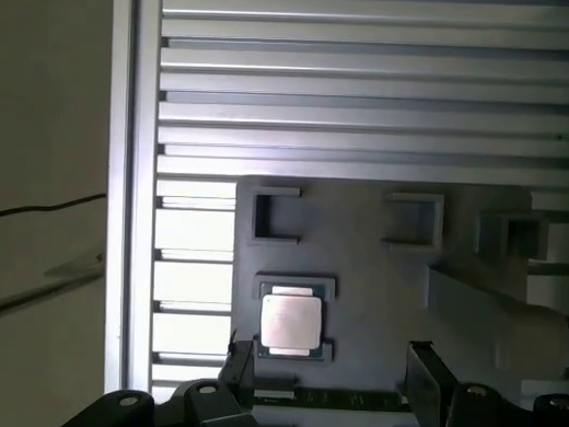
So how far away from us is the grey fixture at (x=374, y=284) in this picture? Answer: 12.4 inches
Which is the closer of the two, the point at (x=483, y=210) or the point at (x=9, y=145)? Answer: the point at (x=483, y=210)
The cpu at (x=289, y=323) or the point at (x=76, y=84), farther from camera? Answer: the point at (x=76, y=84)
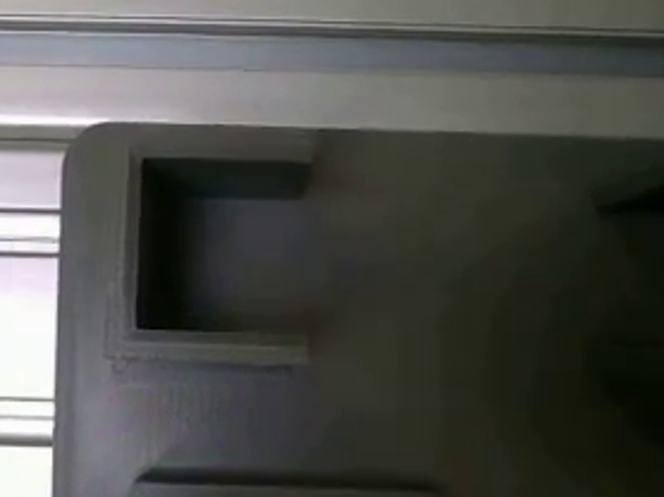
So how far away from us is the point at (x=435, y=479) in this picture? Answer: 7.5 inches
